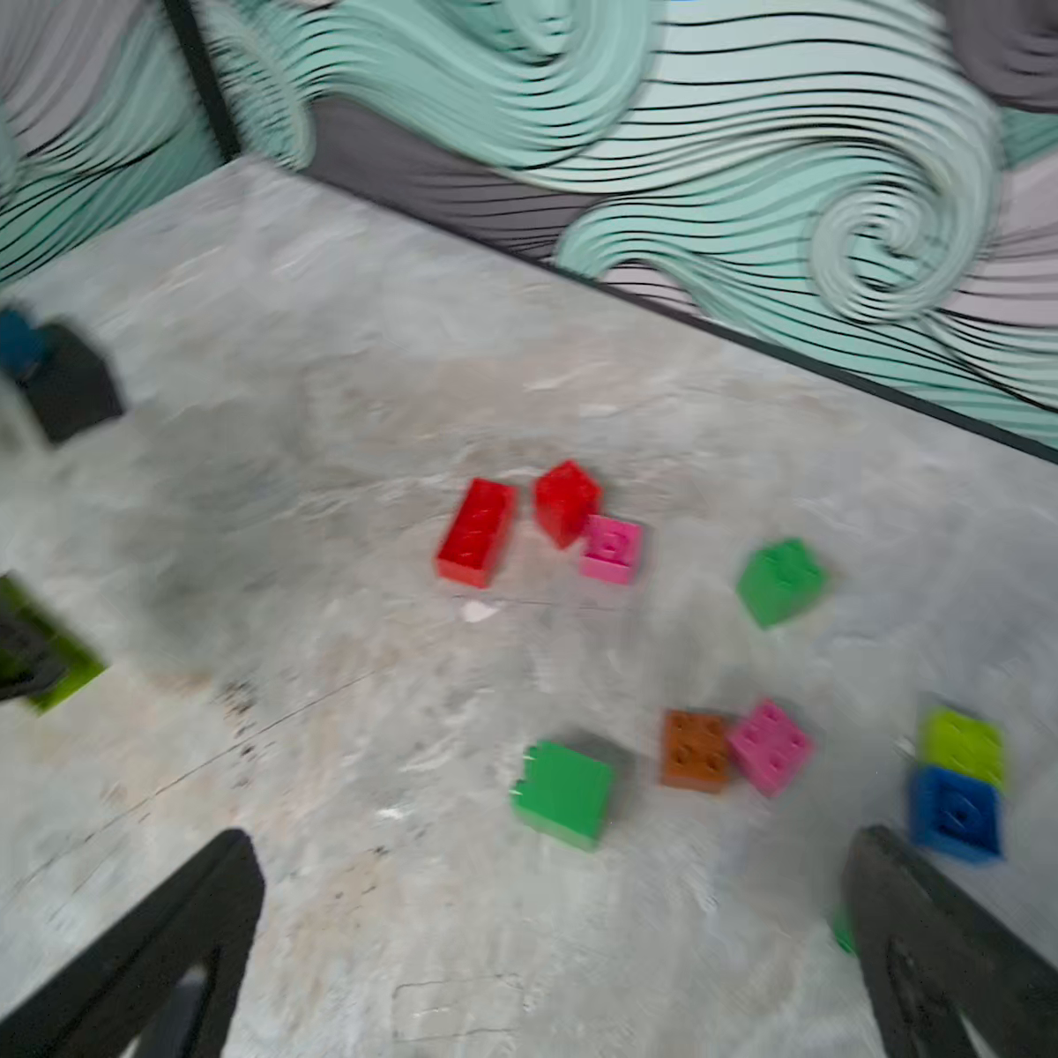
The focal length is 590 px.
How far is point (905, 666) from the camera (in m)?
0.357
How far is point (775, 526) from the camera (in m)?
0.412
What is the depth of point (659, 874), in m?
0.291
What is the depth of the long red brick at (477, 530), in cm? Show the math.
Real size ≈ 6.7 cm
Edge pixels: (458, 582), (495, 482)
Size in the image = sqrt((495 - 458)^2 + (582 - 482)^2) = 107 px
Distance = focal length * real size / size in the image = 590 * 6.7 / 107 = 36.9 cm
